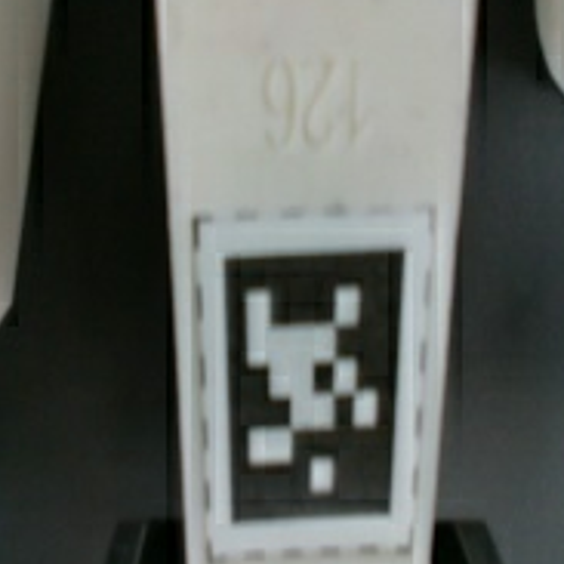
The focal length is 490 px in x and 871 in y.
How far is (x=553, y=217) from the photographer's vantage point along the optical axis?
8.7cm

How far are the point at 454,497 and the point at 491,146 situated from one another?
0.131 feet

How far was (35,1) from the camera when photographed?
0.070m

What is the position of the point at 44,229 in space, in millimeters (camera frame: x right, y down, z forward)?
(-40, -5, 82)

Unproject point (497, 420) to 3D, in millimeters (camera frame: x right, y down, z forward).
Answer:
(42, 15, 95)

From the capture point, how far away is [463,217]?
3.36 inches

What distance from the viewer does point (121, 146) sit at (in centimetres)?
8.0

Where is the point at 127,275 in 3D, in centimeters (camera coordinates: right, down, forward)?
(-2.7, -0.1, 8.5)

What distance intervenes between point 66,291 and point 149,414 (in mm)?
19

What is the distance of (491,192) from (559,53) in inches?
0.63

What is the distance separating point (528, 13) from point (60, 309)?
0.083 metres

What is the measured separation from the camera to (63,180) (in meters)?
0.081

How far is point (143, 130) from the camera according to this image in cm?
8.0

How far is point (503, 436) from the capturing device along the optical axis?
96mm

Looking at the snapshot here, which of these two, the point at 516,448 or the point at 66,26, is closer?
the point at 66,26

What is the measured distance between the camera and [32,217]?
0.082 meters

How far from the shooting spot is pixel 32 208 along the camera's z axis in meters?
0.082

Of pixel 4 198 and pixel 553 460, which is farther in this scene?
pixel 553 460

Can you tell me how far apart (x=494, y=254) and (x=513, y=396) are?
1.8cm

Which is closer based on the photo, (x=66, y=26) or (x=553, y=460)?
(x=66, y=26)

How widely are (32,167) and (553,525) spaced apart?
0.107 m
